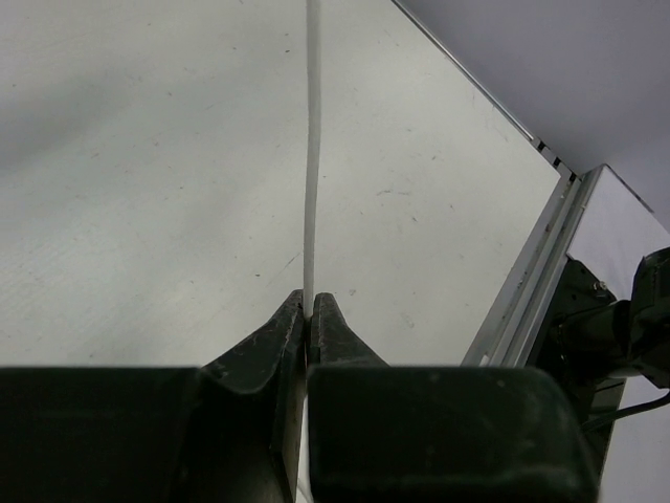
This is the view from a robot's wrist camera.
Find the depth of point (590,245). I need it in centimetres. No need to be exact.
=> Roughly 47 centimetres from the viewpoint.
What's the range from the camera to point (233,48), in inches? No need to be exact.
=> Approximately 14 inches.
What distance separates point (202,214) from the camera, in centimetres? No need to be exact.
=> 29 centimetres from the camera.
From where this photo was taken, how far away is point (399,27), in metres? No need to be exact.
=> 0.47 metres or so.
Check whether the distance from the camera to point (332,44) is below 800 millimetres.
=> yes
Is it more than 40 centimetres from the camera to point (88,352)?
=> no
